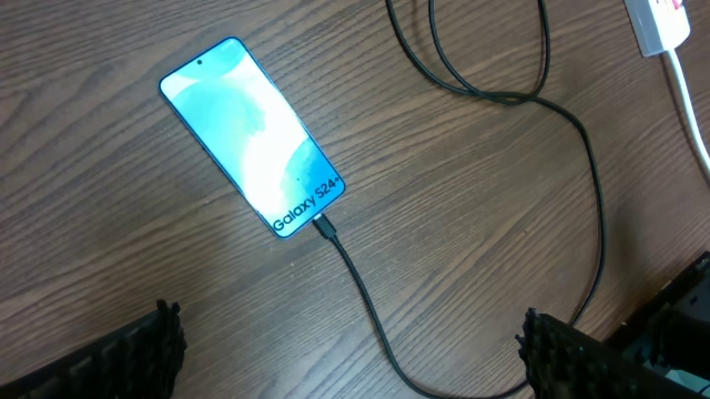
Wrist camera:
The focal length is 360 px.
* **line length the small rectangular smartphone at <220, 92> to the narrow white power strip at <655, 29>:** 50 centimetres
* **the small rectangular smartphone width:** 7 centimetres
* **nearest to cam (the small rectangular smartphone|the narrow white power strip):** The small rectangular smartphone
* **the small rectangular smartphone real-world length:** 16 centimetres
